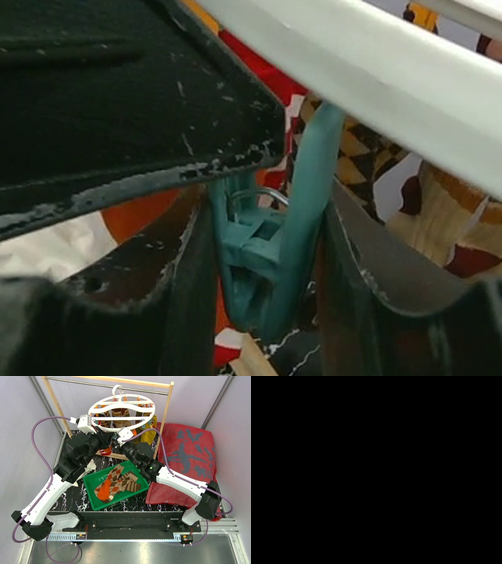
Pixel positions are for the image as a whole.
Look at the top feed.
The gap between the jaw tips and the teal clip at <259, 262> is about three centimetres.
